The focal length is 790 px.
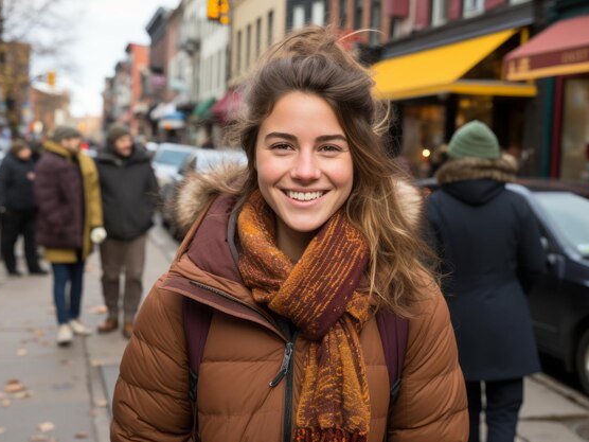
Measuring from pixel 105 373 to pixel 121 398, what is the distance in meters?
4.25

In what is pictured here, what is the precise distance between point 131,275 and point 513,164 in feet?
13.8

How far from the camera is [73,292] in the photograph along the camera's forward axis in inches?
283

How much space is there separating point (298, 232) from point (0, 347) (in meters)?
5.60

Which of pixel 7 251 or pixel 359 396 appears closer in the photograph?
pixel 359 396

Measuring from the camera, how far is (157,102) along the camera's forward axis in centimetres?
6724

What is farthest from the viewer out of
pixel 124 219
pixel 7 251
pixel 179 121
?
pixel 179 121

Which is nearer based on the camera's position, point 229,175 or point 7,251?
point 229,175

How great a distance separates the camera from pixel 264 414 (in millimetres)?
1894

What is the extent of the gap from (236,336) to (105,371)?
455cm

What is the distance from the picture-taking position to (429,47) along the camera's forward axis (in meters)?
18.6

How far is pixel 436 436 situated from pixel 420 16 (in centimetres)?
1859

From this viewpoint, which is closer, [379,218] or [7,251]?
[379,218]

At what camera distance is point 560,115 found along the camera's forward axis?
574 inches

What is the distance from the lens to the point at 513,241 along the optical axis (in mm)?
3933

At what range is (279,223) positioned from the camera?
216 centimetres

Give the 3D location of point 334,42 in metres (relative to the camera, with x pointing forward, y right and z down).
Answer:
(2.02, 0.10, -0.46)

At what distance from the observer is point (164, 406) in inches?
78.6

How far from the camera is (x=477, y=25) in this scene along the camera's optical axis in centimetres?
1664

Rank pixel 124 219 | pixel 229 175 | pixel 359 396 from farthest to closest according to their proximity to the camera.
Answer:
1. pixel 124 219
2. pixel 229 175
3. pixel 359 396

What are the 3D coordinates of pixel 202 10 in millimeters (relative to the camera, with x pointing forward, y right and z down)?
(47899, -5581, -12843)

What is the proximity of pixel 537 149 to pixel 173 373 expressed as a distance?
46.4 ft

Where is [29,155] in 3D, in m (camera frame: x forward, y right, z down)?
(11.00, -3.71, -0.92)
